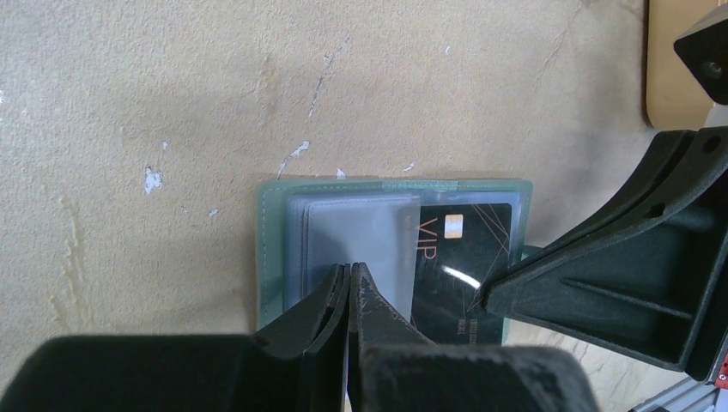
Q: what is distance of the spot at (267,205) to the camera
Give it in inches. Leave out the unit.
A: 5.6
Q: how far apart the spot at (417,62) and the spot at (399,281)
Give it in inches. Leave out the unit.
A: 4.0
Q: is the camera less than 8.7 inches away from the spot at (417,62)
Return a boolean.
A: true
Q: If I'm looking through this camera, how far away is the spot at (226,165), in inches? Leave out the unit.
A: 5.3
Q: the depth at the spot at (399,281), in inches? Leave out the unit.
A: 6.7
